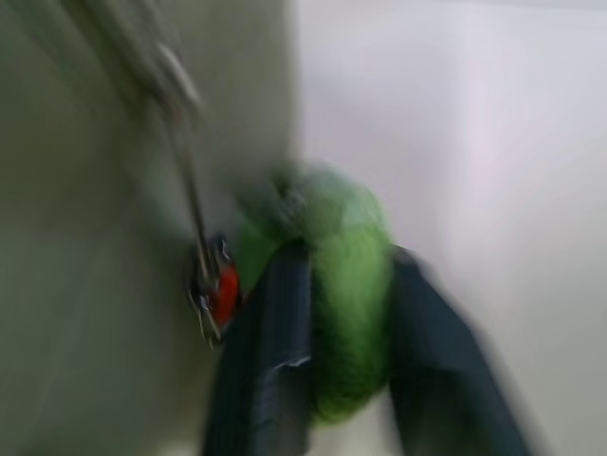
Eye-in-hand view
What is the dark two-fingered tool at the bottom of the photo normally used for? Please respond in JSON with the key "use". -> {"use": "grasping and holding objects"}
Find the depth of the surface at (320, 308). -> 0.073 meters.
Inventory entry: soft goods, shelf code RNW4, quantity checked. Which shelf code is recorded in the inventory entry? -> Shelf code RNW4
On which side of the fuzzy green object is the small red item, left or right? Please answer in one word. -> Left
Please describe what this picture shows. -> A blurry close-up shows a fuzzy green object between the dark fingers of a gripper, beside a metal clasp with a red part and a pale surface.
